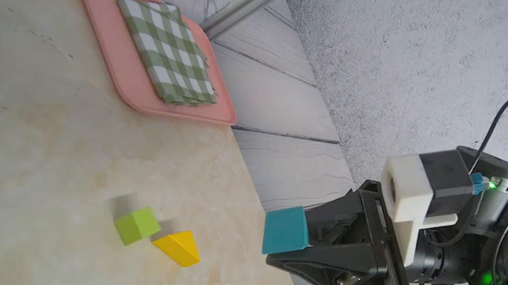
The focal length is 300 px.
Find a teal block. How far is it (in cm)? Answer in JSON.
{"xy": [285, 227], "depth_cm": 20.9}
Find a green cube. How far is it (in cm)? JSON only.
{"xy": [138, 226], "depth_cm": 32.8}
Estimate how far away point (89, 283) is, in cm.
28.8
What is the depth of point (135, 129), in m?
0.406
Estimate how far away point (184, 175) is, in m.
0.470
